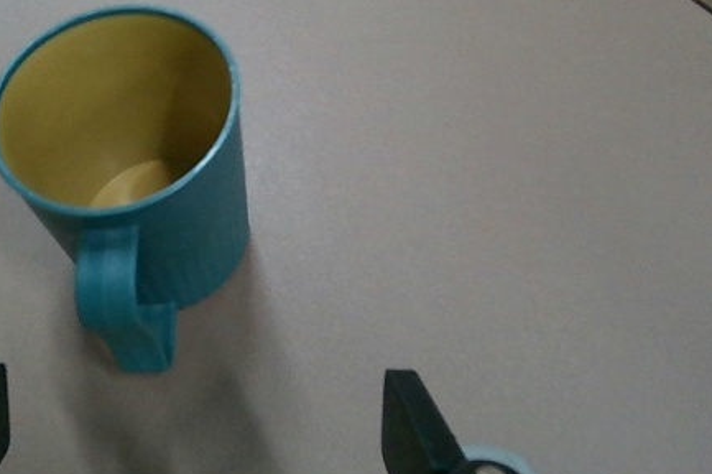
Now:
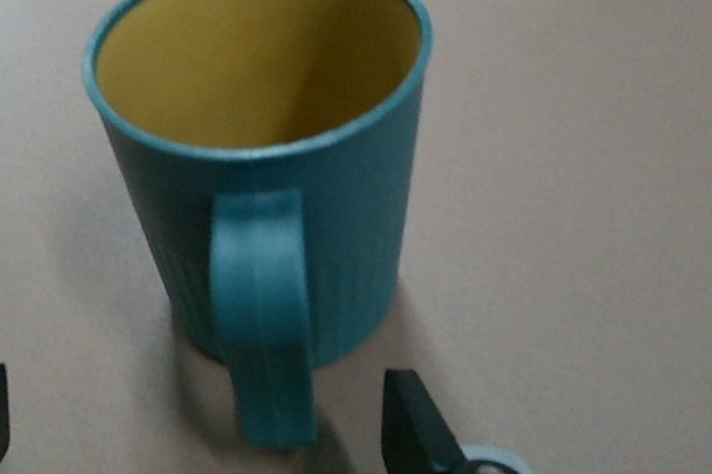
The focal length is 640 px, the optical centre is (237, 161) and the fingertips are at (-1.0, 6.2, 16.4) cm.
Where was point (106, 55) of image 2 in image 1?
[2, 108]
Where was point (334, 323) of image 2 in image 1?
[188, 283]
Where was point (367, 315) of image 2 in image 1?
[217, 271]
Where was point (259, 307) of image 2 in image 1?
[105, 312]
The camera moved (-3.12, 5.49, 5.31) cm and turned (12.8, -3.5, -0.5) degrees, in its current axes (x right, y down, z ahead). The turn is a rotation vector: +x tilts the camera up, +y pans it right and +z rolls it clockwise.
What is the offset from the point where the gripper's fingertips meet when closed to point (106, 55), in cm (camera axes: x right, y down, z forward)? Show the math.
Match in image 1: (2, 108)
Lens distortion: small
With the camera's turn undone = (2, 108) rotated by (-12.8, 3.5, 0.5) degrees = (44, 249)
Shift in y = 249 - 55 = 194 px
Pixels from centre = 249 - 161 = 88 px
Depth = (focal length * move down - pixels from centre * move ahead) / shift = (640 * 5.49 - 88 * 5.31) / 194 = (3513.6 - 467.28) / 194 = 3046.32 / 194 = 15.7 cm
Right of the camera = (x - centre x) * depth / focal length = (106 - 237) * 15.7 / 640 = -3.2 cm
Down from the camera = (y - centre y) * depth / focal length = (55 - 161) * 15.7 / 640 = -2.6 cm
From the fingertips = (right, down, depth) - fingertips = (-3.2, -2.6, 15.7) - (-1.0, 6.2, 16.4) = (-2.2, -8.8, -0.7) cm
Would the fingertips close on that exact spot? no
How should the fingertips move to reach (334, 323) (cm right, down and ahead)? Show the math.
Match in image 1: (188, 283)
Lens distortion: small
With the camera's turn undone = (188, 283) rotated by (-12.8, 3.5, 0.5) degrees = (223, 440)
Shift in y = 440 - 323 = 117 px
Pixels from centre = 440 - 161 = 279 px
Depth = (focal length * move down - pixels from centre * move ahead) / shift = (640 * 5.49 - 279 * 5.31) / 117 = (3513.6 - 1481.49) / 117 = 2032.11 / 117 = 17.4 cm
Right of the camera = (x - centre x) * depth / focal length = (334 - 237) * 17.4 / 640 = 2.6 cm
Down from the camera = (y - centre y) * depth / focal length = (323 - 161) * 17.4 / 640 = 4.4 cm
From the fingertips = (right, down, depth) - fingertips = (2.6, 4.4, 17.4) - (-1.0, 6.2, 16.4) = (3.6, -1.8, 1.0) cm
Would the fingertips close on that exact spot? maybe
